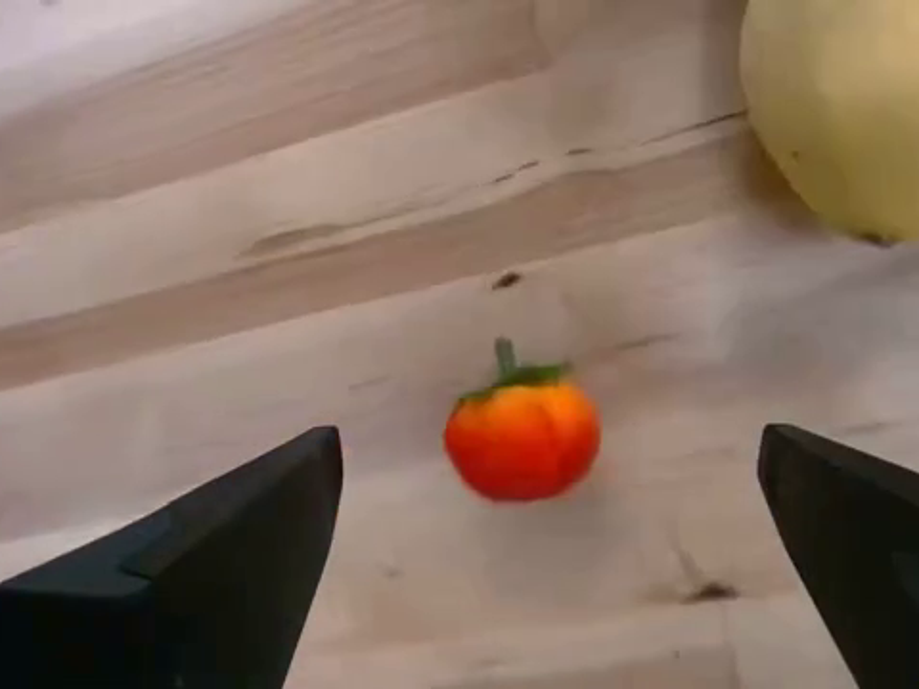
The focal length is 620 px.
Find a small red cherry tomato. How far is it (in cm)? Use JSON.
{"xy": [525, 435], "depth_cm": 13.0}
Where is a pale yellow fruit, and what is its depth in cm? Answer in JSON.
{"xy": [914, 104], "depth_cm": 9.4}
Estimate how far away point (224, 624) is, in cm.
7.0
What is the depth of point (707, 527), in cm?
14.9
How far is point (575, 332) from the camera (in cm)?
15.2
